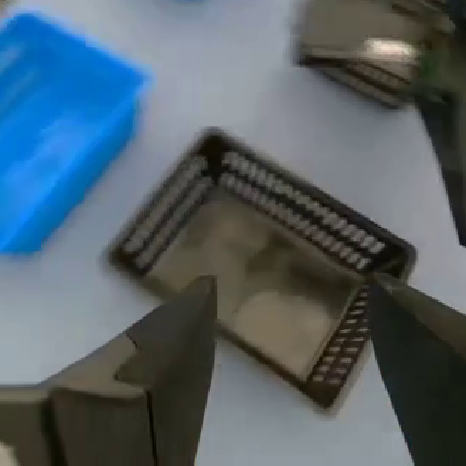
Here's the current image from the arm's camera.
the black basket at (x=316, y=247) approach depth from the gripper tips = 0.198m
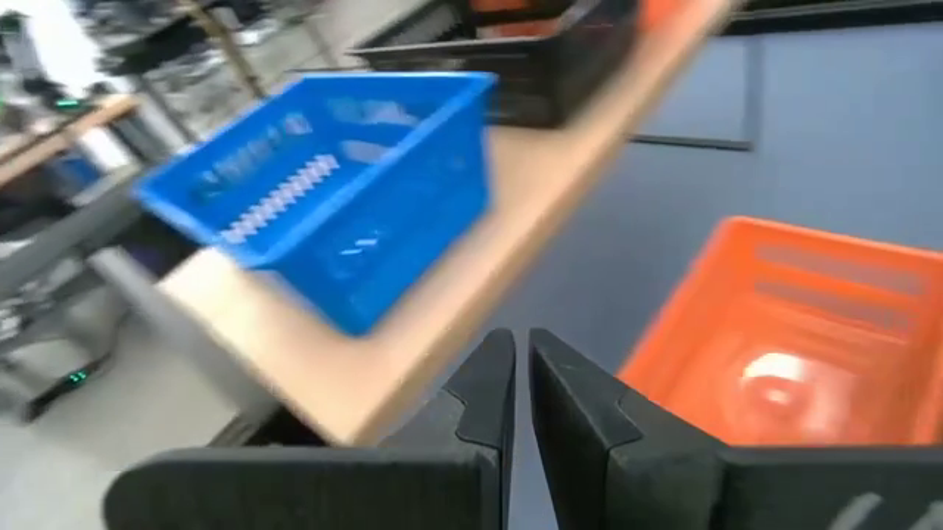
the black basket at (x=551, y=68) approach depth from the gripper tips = 0.145m
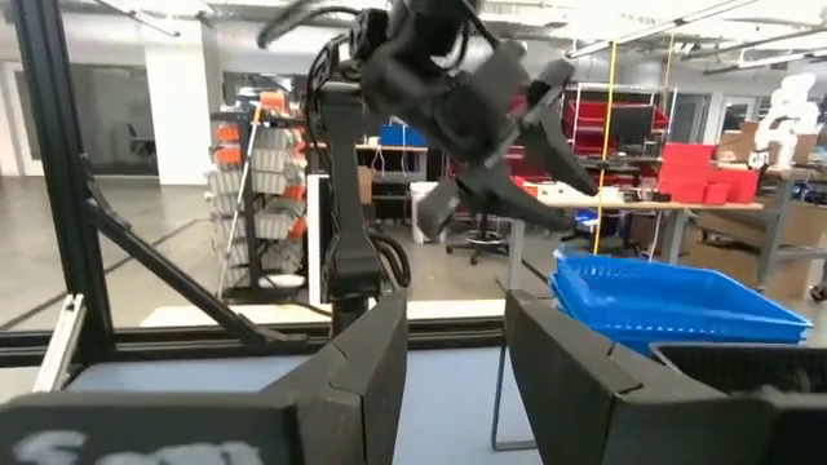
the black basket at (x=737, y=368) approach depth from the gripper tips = 0.119m
